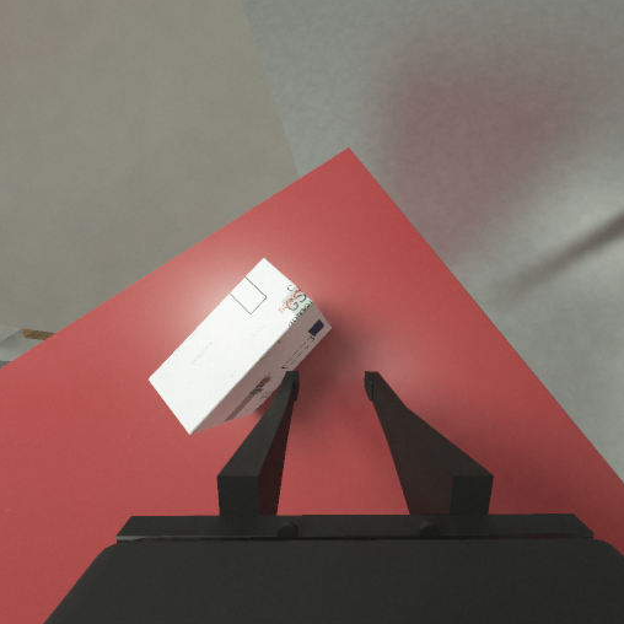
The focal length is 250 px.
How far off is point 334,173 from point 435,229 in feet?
3.719

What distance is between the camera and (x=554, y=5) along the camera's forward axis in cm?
141.3

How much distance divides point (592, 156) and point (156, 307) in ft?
6.257

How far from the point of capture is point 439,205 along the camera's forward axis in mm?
1261

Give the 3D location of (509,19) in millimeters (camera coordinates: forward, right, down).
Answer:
(1454, 1149, -1700)

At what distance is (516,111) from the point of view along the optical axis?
4.270 ft

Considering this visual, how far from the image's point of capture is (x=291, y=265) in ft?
0.932

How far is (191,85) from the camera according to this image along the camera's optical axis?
1.514 ft

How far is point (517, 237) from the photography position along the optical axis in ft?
3.744

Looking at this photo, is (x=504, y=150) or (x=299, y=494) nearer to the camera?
(x=299, y=494)

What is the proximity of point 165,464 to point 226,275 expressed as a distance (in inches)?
8.32

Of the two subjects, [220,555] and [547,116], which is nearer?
[220,555]

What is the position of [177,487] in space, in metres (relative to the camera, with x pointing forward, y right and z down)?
(0.249, -0.135, 0.176)

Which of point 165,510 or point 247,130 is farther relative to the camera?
point 247,130

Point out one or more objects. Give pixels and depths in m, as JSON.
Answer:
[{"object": "box", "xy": [240, 350], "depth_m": 0.167}]

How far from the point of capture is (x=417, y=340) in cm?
23.6

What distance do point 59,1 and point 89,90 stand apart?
0.090 metres

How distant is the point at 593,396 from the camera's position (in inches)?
36.60
